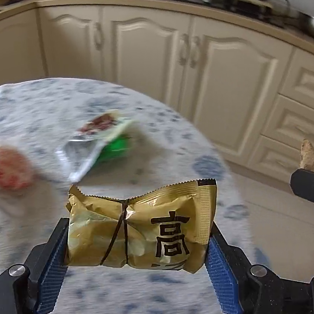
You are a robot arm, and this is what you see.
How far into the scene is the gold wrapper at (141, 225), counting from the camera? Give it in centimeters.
9.3 centimeters
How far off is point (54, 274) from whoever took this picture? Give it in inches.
3.0 inches
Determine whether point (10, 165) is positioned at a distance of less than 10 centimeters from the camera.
No
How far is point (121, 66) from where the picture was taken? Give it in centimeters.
104.7 centimeters
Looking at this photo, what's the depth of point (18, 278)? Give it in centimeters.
6.1 centimeters
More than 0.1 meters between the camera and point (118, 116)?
Yes
